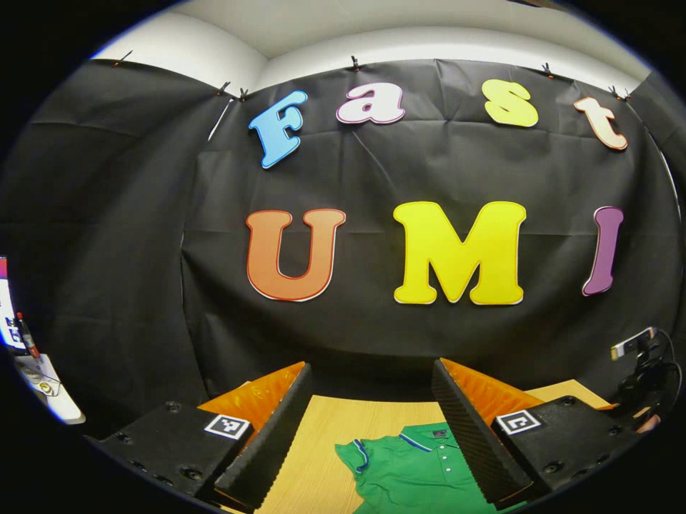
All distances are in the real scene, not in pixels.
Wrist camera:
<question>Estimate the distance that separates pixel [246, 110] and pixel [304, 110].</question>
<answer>Around 0.233 m.</answer>
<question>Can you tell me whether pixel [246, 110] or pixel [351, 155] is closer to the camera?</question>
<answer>Pixel [351, 155].</answer>
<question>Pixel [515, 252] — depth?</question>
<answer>Around 0.380 m.</answer>
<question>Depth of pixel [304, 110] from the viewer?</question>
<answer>Around 0.499 m.</answer>
